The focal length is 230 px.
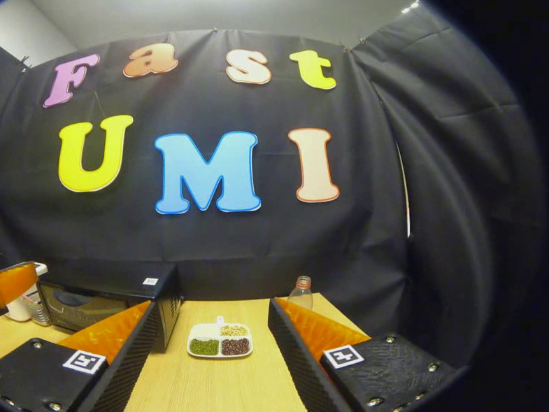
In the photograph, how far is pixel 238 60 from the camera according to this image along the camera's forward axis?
0.710m

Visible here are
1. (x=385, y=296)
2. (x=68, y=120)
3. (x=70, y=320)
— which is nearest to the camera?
(x=70, y=320)

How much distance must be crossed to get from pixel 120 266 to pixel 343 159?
0.836 metres

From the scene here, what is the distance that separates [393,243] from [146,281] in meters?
0.891

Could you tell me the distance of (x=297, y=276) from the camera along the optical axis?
2.410 ft

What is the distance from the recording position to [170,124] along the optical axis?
0.624 m

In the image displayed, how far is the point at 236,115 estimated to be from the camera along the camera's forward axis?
688 millimetres

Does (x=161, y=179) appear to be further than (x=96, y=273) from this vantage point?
Yes

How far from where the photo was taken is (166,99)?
2.039 feet

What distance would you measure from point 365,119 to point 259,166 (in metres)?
0.550

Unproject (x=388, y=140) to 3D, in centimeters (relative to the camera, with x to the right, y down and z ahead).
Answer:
(52.0, -30.9, 84.9)

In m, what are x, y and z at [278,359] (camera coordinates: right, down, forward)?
(0.041, 0.379, 0.387)

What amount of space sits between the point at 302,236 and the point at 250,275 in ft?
0.741

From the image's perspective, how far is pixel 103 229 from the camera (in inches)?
21.81

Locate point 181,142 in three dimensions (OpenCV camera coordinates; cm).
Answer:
(-28.1, -23.2, 63.0)

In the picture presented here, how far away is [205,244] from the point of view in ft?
2.125

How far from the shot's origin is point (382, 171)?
33.00 inches

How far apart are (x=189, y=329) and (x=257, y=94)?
885mm

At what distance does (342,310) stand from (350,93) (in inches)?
39.64

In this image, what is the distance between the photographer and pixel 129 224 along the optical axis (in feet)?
1.908

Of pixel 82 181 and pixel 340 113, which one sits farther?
pixel 340 113

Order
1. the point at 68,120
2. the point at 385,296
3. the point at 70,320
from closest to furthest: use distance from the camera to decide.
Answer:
the point at 70,320 → the point at 68,120 → the point at 385,296

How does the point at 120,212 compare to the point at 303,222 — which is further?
the point at 303,222
